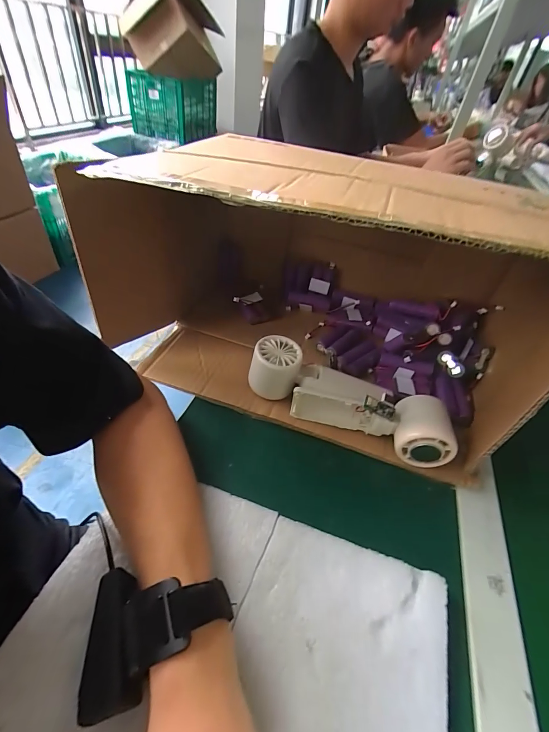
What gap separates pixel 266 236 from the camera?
0.51 metres

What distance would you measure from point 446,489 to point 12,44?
2.81m

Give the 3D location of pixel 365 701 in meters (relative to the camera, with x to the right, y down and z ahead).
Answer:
(0.058, 0.214, 0.211)

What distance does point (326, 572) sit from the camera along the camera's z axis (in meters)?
0.26

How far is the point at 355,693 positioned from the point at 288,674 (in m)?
0.04

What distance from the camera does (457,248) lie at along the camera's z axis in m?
0.46

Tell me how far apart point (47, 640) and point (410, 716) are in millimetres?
238

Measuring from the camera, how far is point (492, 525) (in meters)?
0.31

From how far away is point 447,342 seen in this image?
1.349ft

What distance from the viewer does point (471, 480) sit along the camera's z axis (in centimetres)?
33.7

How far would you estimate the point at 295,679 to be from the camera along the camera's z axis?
0.22m

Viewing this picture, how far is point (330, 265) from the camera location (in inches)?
19.88

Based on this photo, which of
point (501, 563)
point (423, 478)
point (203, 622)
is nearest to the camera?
point (203, 622)

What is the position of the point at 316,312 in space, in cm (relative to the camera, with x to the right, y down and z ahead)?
(6.6, -8.5, 52.3)

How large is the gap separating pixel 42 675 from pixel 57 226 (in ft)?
6.71

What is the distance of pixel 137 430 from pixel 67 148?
2616mm

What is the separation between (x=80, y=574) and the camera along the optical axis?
24.6cm

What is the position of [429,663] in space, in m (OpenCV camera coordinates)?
(0.106, 0.203, 0.226)

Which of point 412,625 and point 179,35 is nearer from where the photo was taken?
point 412,625

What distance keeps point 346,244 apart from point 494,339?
0.762ft

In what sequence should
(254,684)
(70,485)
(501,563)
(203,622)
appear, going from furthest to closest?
(70,485) → (501,563) → (254,684) → (203,622)

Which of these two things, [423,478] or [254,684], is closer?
[254,684]
